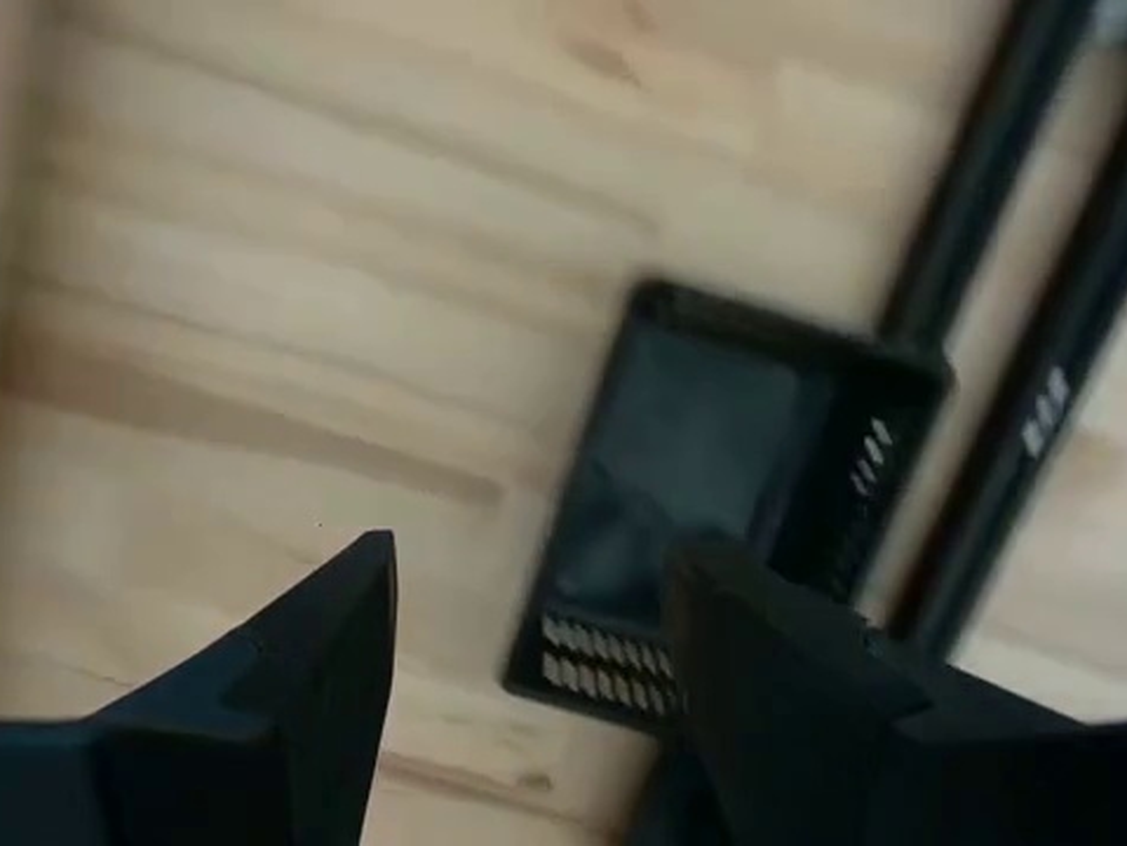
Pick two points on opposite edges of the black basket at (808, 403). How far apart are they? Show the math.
Real span ≈ 11.5 cm
Opposite edges: (572, 472), (865, 572)
Span in the image = √((865 − 572)² + (572 − 472)²) = 310 px
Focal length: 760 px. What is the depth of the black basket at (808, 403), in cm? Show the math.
Depth = focal length × real span / span in the image = 760 × 11.5 / 310 = 28.2 cm
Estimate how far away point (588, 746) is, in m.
0.333
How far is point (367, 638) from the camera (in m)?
0.083
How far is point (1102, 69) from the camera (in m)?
0.272
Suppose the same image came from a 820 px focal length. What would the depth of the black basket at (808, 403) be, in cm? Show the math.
Depth = focal length × real span / span in the image = 820 × 11.5 / 310 = 30.4 cm
